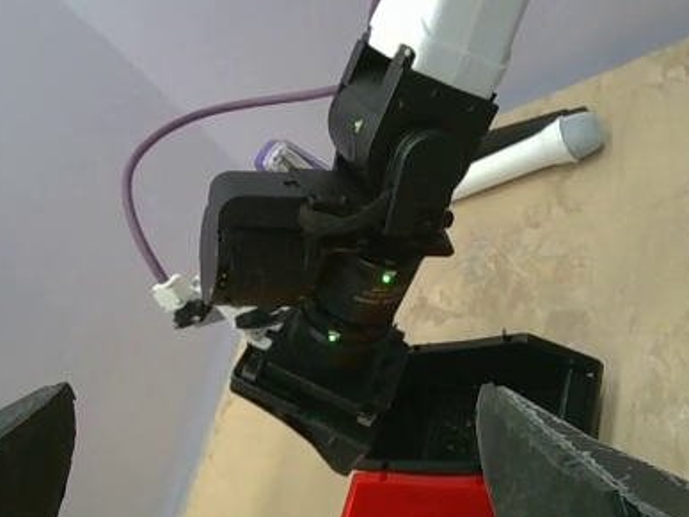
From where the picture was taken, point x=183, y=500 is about 83.2 cm away.
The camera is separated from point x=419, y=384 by 64.4 cm.
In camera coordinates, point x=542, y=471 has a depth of 11.0 cm.
